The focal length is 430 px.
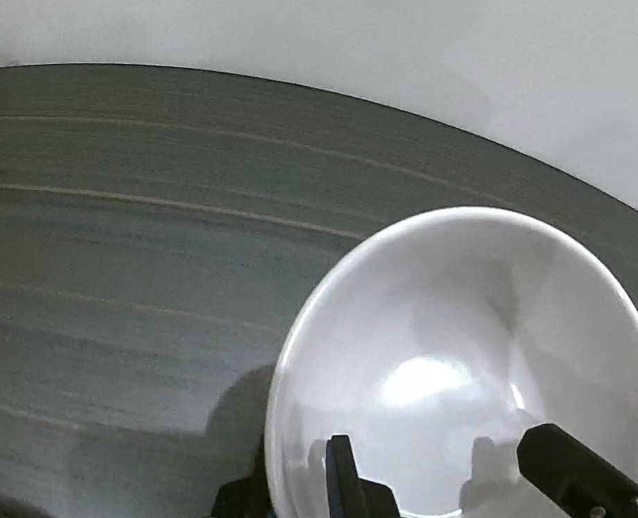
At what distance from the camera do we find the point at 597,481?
8.8cm

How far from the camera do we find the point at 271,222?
27.6 cm

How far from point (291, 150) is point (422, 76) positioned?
12.3 cm

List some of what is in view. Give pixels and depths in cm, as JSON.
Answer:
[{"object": "plain white ceramic bowl", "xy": [464, 381], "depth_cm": 14.1}, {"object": "dark grey striped table", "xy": [47, 269], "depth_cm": 23.0}]

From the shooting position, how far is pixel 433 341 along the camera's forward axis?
138 millimetres

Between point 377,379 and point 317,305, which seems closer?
point 317,305

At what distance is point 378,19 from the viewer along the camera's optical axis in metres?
0.28

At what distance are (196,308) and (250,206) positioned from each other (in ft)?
0.26

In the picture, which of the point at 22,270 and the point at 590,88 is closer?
the point at 22,270

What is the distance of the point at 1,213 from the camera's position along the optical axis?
0.24 metres

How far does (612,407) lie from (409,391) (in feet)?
0.24

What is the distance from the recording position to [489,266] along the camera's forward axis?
0.411 ft

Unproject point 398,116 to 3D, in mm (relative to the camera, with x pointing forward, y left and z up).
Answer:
(348, -68, 123)

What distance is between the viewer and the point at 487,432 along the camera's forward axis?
0.462 ft

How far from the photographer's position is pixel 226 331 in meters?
0.24

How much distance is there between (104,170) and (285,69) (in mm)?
162

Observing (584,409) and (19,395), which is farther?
(19,395)

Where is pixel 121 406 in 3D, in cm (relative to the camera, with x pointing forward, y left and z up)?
(20.5, 10.8, -7.7)
